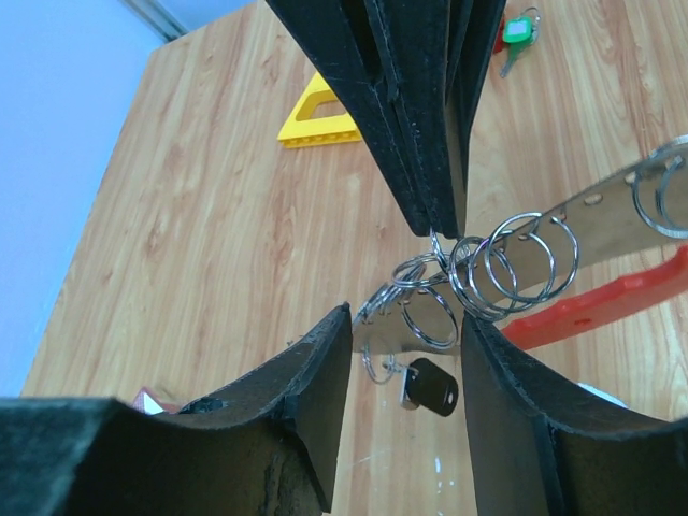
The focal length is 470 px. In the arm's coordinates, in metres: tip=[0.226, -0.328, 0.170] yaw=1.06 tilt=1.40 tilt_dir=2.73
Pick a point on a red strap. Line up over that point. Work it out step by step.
Red strap: at (639, 290)
Spot straight below the gripper: (407, 316)
Error right in the picture: about 0.068 m
Error up in the picture: about 0.004 m
Picture right, in the arm's axes = (cos(yaw), sin(yaw)) = (cos(1.06), sin(1.06)) = (0.489, 0.872)
Picture up, in the arm's axes = (-sin(yaw), cos(yaw)) = (-0.872, 0.489)
Move = error right * picture right + error up * picture up = 0.068 * (0.489, 0.872) + 0.004 * (-0.872, 0.489) = (0.030, 0.061) m
Target = tip + move = (0.226, -0.328) + (0.030, 0.061) = (0.256, -0.267) m
Distance to move = sqrt(0.030^2 + 0.061^2) = 0.068 m
Lined up before the move (within 0.02 m)? 0.068 >= 0.02, so no
